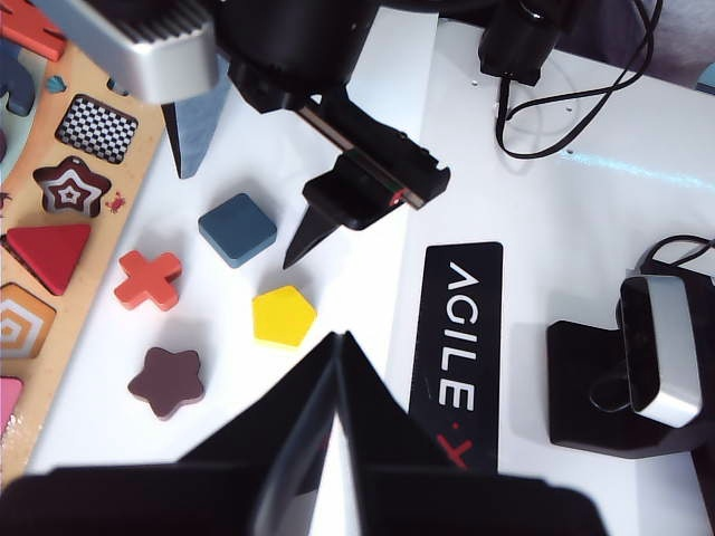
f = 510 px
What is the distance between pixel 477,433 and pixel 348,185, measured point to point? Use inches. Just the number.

11.7

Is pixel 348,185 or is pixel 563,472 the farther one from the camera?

pixel 563,472

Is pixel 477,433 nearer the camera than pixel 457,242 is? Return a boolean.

true

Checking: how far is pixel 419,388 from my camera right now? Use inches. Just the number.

17.6

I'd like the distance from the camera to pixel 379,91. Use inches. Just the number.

19.8

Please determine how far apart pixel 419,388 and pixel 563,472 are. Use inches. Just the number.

5.7

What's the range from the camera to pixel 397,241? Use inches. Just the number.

17.1

